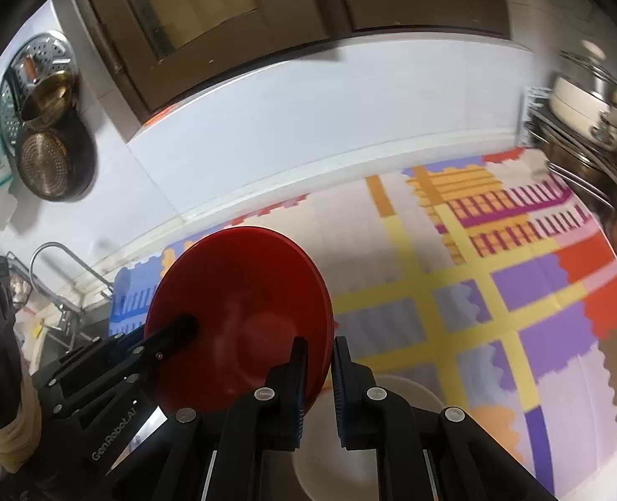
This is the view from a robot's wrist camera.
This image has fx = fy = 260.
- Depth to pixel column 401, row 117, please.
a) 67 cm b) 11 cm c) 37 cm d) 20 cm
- c
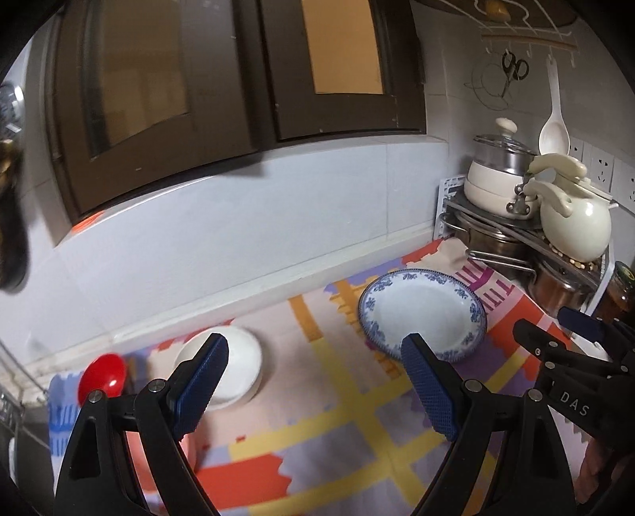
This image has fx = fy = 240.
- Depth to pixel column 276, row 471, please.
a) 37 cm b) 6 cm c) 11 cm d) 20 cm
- d
